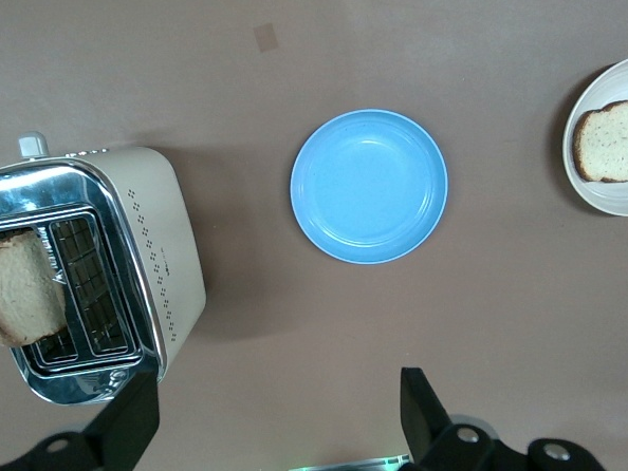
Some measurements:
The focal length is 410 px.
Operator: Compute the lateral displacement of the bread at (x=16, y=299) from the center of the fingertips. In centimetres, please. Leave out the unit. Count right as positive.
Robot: -25.4
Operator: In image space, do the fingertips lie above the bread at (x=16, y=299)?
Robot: no
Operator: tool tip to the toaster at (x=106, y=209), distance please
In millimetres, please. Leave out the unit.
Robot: 278
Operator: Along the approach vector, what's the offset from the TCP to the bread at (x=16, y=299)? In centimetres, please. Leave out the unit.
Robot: 20.1
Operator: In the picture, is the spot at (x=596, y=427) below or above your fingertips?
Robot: below
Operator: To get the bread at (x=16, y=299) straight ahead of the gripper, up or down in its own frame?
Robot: down
